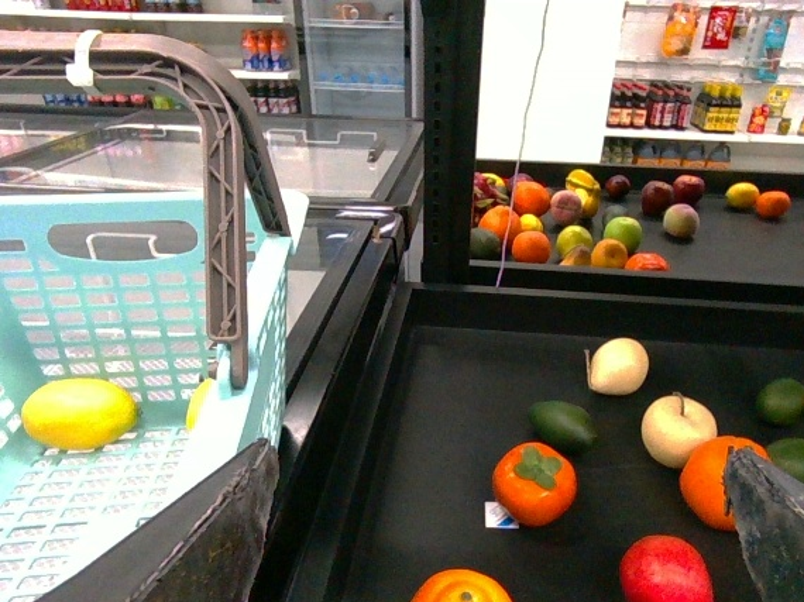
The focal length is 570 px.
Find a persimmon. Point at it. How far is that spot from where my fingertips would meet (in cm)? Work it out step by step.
Where the fingertips would meet: at (499, 463), depth ≈ 10.2 cm
Persimmon: at (532, 482), depth ≈ 57.6 cm
Ahead = object depth − fingertip depth = 57.6 − 10.2 = 47.4 cm
Right of the fingertips ≈ 7.5 cm
Down from the fingertips ≈ 12.0 cm
Straight-line distance = √(ahead² + right² + down²) = √(47.4² + 7.5² + 12.0²) = 49.5 cm
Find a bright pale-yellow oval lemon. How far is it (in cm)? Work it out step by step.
Position in the image: (78, 410)
Edges: (79, 378), (79, 450)
Span in the image = 450 − 378 = 72 px
True span ≈ 5.7 cm
Distance from the camera = focal length × true span ÷ span in the image = 570 × 5.7 ÷ 72 = 45.1 cm
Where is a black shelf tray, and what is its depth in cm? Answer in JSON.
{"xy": [423, 453], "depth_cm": 69.1}
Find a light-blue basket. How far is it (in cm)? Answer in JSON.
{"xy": [126, 295], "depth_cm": 45.1}
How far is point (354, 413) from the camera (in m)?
0.64
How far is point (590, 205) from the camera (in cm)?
140.3
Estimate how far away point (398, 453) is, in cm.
69.0
